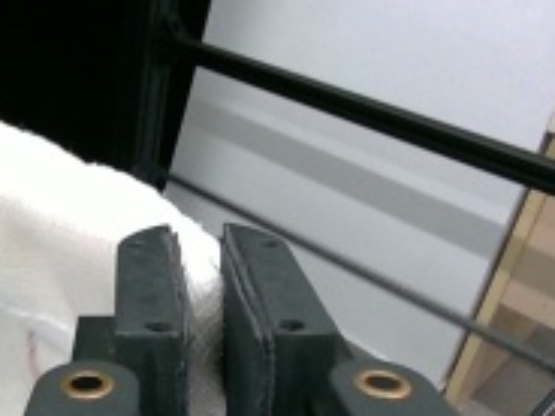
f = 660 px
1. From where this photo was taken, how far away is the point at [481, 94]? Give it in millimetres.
I'd say 1281 millimetres.
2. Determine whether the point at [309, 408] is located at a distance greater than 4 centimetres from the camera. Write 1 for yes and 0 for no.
1
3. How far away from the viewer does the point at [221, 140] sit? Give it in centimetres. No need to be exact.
It's roughly 167 centimetres from the lens.
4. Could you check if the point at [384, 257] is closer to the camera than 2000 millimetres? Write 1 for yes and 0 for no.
1
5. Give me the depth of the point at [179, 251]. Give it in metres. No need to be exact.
Approximately 0.10 metres.
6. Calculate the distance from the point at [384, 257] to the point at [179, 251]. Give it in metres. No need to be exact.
1.41 metres
